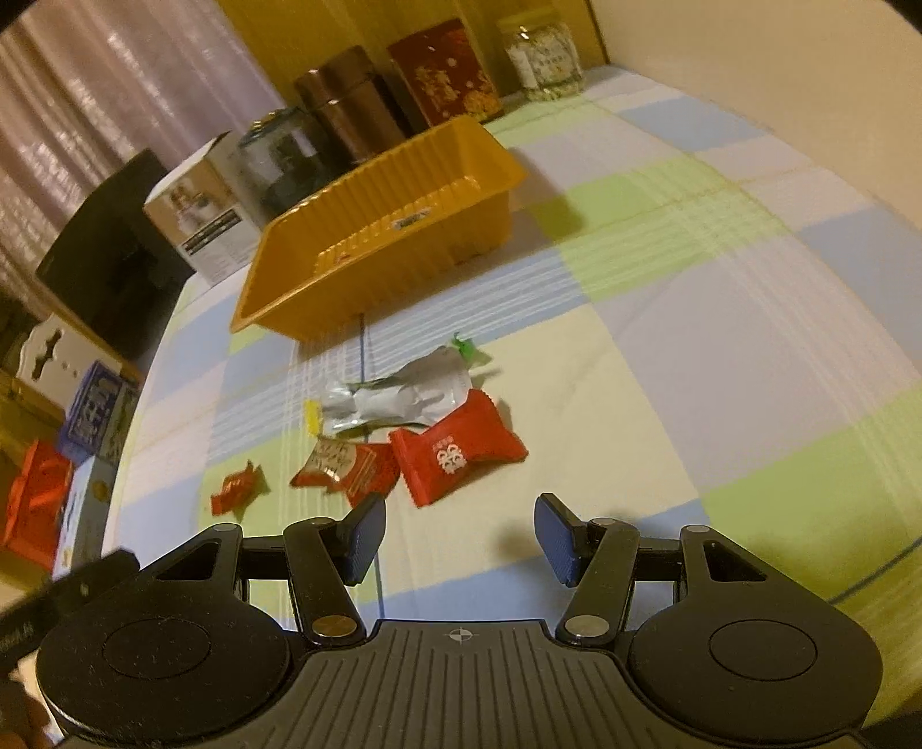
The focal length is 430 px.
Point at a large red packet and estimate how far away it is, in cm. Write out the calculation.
Position in the image: (437, 458)
Opposite edges: (401, 471), (502, 421)
Span in pixels = √((502 - 401)² + (471 - 421)²) = 113 px
True span ≈ 6.3 cm
Depth = focal length · true span / span in pixels = 430 · 6.3 / 113 = 24.0 cm
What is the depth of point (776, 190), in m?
0.25
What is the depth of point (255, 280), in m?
0.37
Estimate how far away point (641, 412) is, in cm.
21.3
